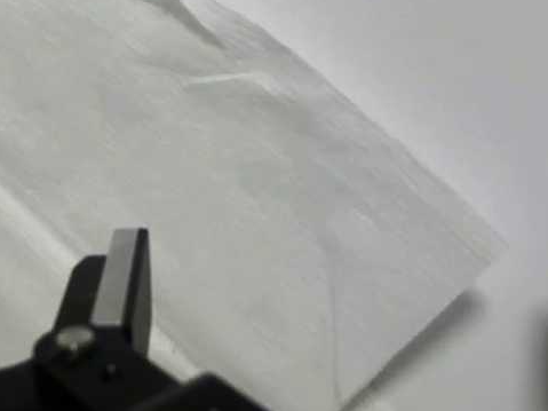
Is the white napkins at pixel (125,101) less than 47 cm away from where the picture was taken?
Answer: yep
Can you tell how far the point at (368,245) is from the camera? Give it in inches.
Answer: 7.7 in
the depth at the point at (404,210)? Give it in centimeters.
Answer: 19.2 cm
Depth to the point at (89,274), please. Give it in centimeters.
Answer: 14.0 cm
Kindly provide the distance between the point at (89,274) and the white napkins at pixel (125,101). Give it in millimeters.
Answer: 80 mm
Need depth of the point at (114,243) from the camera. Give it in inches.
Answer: 6.0 in
